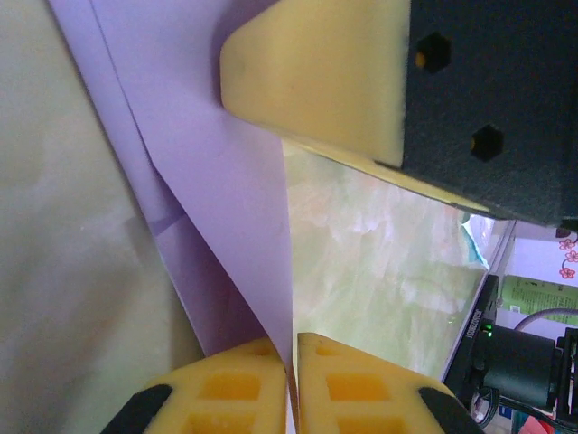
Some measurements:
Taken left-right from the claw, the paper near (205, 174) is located 0.018 m left.
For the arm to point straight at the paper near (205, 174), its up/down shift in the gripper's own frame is 0.045 m up.
